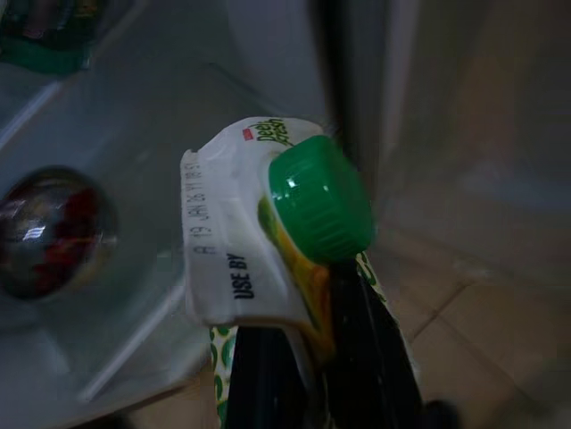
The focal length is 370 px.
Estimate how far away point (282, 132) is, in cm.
9.2
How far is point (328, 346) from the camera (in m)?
0.07
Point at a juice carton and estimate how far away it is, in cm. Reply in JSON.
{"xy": [241, 232], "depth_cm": 6.8}
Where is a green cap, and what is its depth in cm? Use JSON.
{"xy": [321, 211], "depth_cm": 6.4}
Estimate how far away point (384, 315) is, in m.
0.07
